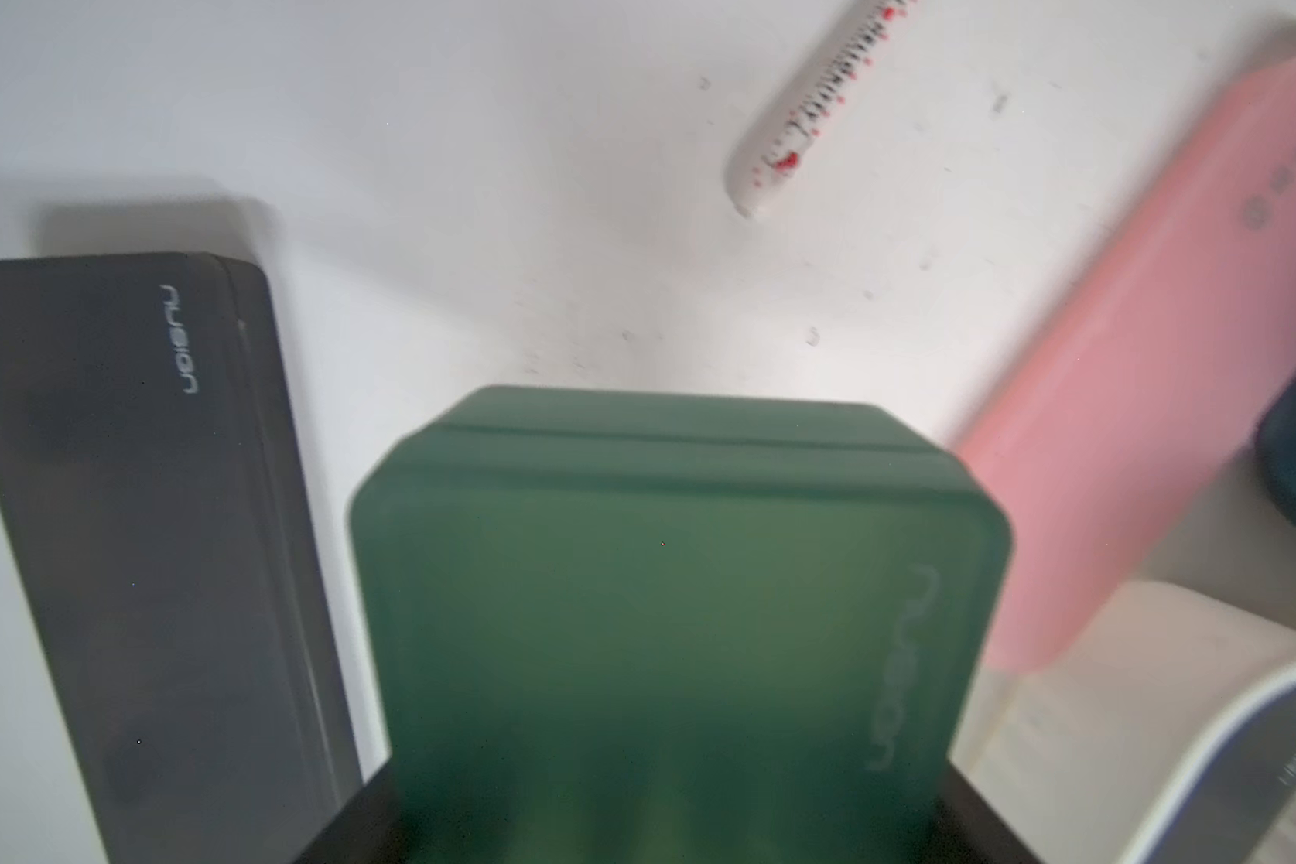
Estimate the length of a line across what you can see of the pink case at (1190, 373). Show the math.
Actual size ≈ 7.9 cm
Edge pixels: (1079, 288), (1255, 423)
Size in pixels = √((1255 − 1079)² + (423 − 288)²) = 222 px
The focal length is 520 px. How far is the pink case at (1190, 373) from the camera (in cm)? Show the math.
Depth = focal length × actual size ÷ size in pixels = 520 × 7.9 ÷ 222 = 18.5 cm
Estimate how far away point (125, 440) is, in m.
0.144
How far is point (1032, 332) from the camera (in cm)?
18.8
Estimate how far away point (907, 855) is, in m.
0.061
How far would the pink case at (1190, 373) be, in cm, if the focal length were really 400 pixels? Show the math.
Depth = focal length × actual size ÷ size in pixels = 400 × 7.9 ÷ 222 = 14.2 cm
